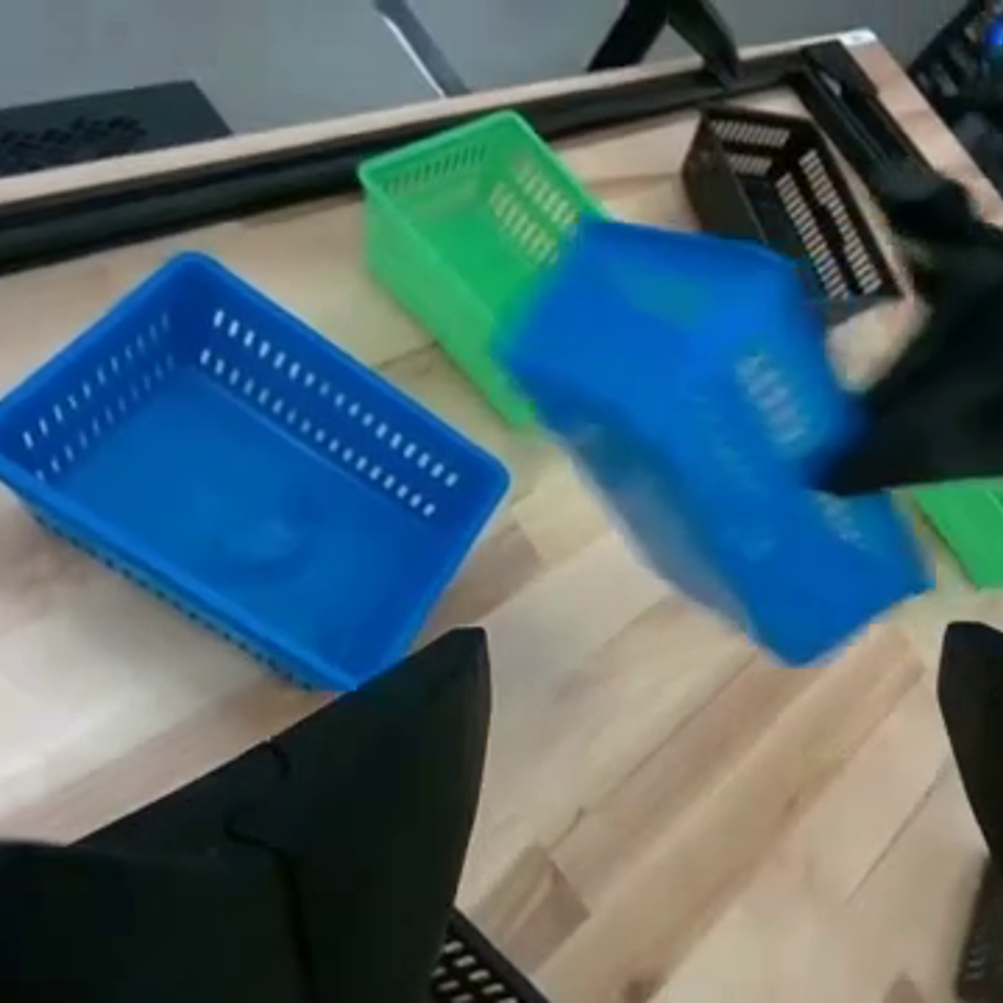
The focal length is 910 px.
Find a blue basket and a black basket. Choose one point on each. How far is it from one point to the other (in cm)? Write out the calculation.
Blue basket: at (207, 447), depth ≈ 38.3 cm
Black basket: at (770, 162), depth ≈ 67.2 cm
Offset across the image ≈ 36.7 cm
Depth offset = 67.2 − 38.3 = 28.9 cm
Straight-line distance = √(offset across the image² + depth offset²) = √(36.7² + 28.9²) = 46.7 cm
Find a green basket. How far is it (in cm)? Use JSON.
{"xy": [477, 199], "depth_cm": 50.8}
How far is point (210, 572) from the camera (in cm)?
36.3
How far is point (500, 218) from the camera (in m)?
0.515
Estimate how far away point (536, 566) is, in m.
0.444
